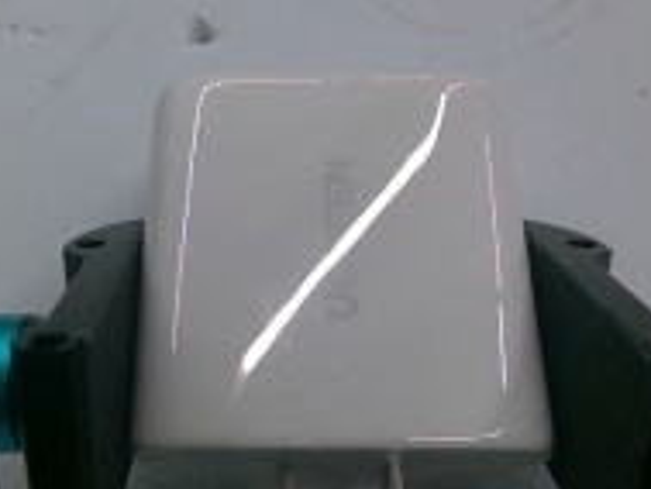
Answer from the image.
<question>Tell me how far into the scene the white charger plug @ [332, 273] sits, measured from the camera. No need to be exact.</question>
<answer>From the viewpoint of this photo, the white charger plug @ [332, 273] is 9 centimeters away.</answer>
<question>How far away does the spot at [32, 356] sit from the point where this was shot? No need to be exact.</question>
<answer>The estimated depth of the spot at [32, 356] from the camera is 7 centimeters.</answer>
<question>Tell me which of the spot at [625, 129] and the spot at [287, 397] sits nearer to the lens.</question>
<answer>Comparing the spot at [625, 129] with the spot at [287, 397], the nearer to the camera is the spot at [287, 397].</answer>
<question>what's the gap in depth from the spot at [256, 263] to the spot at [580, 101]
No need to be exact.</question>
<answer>The front-to-back separation from the spot at [256, 263] back to the spot at [580, 101] is 4 centimeters.</answer>
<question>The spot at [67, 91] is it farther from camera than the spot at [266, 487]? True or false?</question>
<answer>True</answer>
